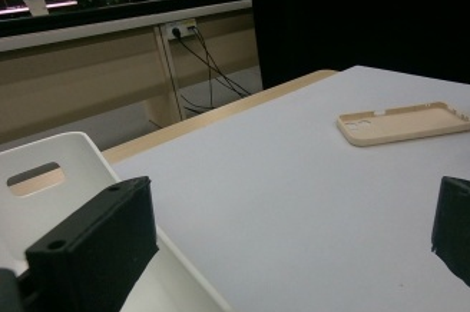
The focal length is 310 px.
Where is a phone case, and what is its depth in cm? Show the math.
Location: (368, 128)
Endpoints: (342, 131), (467, 115)
Apparent size = sqrt((467 - 342)^2 + (131 - 115)^2) = 126 px
True size ≈ 18.0 cm
Distance = focal length * true size / apparent size = 310 * 18.0 / 126 = 44.3 cm
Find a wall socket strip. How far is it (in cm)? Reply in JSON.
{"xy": [185, 26], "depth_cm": 160.1}
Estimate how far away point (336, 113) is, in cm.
49.2
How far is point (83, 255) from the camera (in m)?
0.06
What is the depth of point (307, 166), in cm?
37.3
